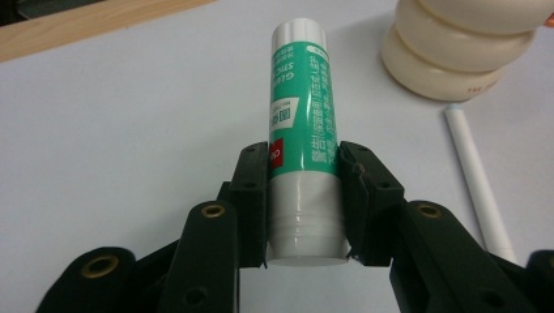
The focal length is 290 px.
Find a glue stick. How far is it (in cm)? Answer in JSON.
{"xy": [305, 218], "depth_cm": 7.5}
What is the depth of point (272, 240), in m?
0.08
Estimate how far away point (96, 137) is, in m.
0.22
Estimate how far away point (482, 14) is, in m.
0.18
